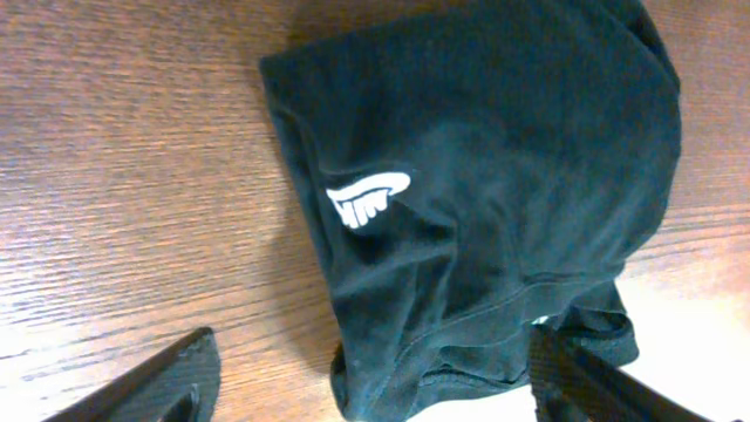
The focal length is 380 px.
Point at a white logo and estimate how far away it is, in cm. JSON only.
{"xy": [360, 199], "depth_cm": 12.1}
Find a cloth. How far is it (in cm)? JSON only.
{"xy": [475, 118], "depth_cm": 11.9}
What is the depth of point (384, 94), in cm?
11.1
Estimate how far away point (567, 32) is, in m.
0.129
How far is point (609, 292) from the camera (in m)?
0.186
